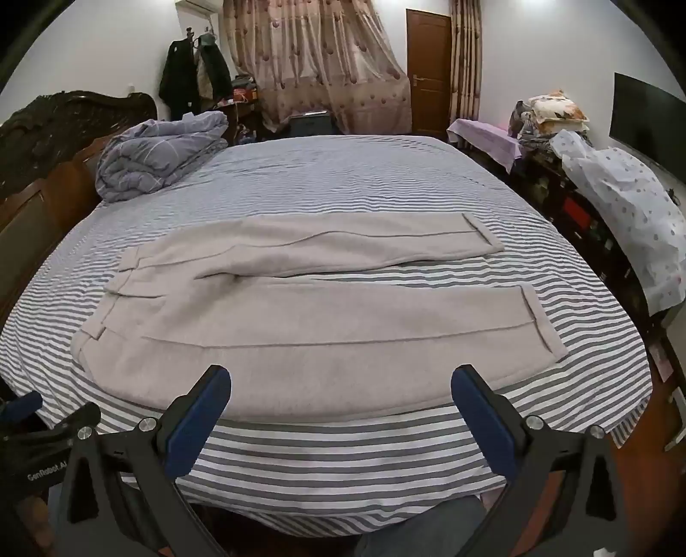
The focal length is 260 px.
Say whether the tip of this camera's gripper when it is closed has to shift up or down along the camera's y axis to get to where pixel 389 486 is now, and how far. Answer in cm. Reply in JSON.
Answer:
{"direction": "down", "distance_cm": 16.0}

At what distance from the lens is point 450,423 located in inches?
9.98

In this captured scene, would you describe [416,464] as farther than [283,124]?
No

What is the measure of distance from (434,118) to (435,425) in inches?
147.42

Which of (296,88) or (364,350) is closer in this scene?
(364,350)

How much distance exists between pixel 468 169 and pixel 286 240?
828 millimetres

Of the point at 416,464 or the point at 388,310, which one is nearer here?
the point at 416,464

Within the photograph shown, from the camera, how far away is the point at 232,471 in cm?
21.9

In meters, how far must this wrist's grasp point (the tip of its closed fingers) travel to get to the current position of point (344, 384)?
0.187

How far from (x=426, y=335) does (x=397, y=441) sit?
152 mm

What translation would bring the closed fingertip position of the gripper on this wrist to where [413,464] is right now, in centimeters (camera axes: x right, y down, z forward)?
(7.3, 14.4, 9.6)

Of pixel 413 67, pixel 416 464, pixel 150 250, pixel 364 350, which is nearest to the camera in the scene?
pixel 416 464

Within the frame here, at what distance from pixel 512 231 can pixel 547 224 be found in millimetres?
198

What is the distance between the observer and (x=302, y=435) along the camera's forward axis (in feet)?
0.838

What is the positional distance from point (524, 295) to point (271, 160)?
103.2 cm

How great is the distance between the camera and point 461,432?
242mm

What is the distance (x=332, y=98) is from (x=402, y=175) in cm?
266.0

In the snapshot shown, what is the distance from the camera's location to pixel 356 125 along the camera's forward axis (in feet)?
9.467

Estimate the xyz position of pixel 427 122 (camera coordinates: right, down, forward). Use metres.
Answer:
(1.141, -2.242, 2.893)

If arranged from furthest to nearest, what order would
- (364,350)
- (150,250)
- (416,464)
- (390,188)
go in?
(390,188)
(150,250)
(364,350)
(416,464)

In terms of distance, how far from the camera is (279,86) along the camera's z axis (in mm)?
2444

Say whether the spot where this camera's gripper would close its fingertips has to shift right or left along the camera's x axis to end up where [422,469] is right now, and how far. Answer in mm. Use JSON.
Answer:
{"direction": "right", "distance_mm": 82}

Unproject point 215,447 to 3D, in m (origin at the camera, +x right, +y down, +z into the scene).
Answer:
(-0.144, 0.179, 0.238)

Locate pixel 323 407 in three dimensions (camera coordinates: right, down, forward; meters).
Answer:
(-0.021, 0.132, 0.279)

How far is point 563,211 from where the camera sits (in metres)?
1.208

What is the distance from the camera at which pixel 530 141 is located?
1351 mm

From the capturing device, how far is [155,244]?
0.538 m
